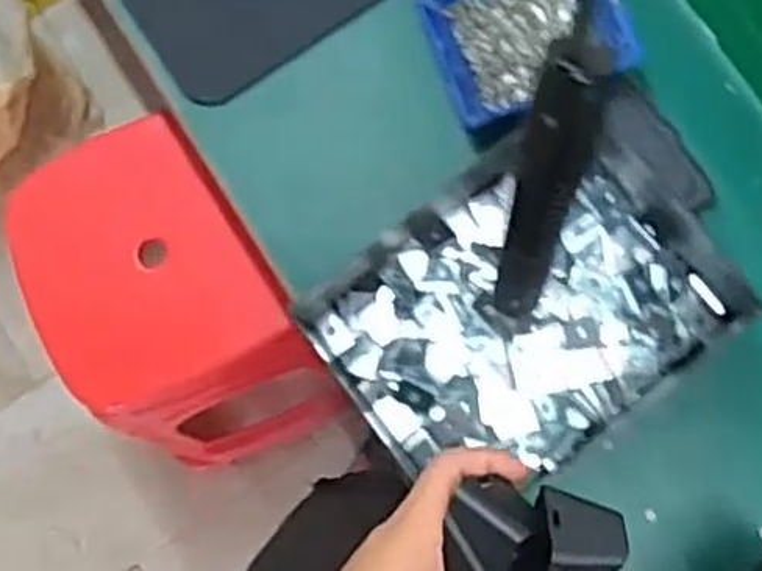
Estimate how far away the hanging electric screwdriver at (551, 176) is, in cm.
55.1
